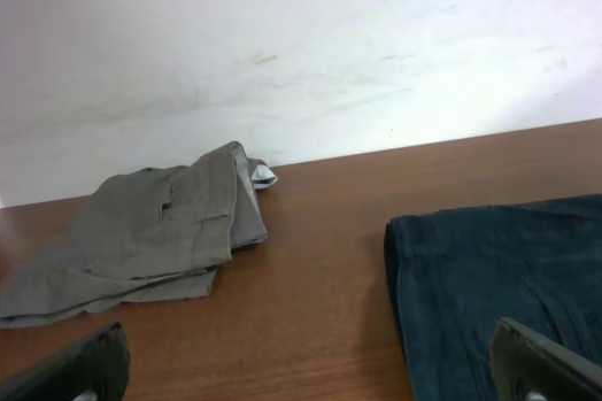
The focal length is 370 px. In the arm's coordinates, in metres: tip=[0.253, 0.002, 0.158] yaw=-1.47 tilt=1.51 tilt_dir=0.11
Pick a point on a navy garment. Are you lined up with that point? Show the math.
Navy garment: at (561, 264)
Where the gripper would land if it went straight down: below the image
Gap right in the image ~ 0.193 m
Gap up in the image ~ 0.181 m
Image right, in the arm's axes = (cos(yaw), sin(yaw)) = (cos(-1.47), sin(-1.47)) = (0.101, -0.995)
Image up, in the arm's axes = (-sin(yaw), cos(yaw)) = (0.995, 0.101)
Move = gap right * image right + gap up * image up = 0.193 * (0.101, -0.995) + 0.181 * (0.995, 0.101) = (0.200, -0.174) m
New position = tip + move = (0.253, 0.002) + (0.200, -0.174) = (0.453, -0.172) m
Length of the move = sqrt(0.200**2 + (-0.174)**2) = 0.265 m
Lined up (within 0.02 m)? 0.265 >= 0.02, so no
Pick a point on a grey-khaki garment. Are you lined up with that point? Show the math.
Grey-khaki garment: at (161, 224)
Where the gripper would land if it went straight down: below the image
Gap right in the image ~ -0.192 m
Gap up in the image ~ 0.299 m
Image right, in the arm's axes = (cos(yaw), sin(yaw)) = (cos(-1.47), sin(-1.47)) = (0.101, -0.995)
Image up, in the arm's axes = (-sin(yaw), cos(yaw)) = (0.995, 0.101)
Move = gap right * image right + gap up * image up = -0.192 * (0.101, -0.995) + 0.299 * (0.995, 0.101) = (0.278, 0.221) m
New position = tip + move = (0.253, 0.002) + (0.278, 0.221) = (0.531, 0.223) m
Length of the move = sqrt(0.278**2 + 0.221**2) = 0.355 m
Lined up (within 0.02 m)? 0.355 >= 0.02, so no
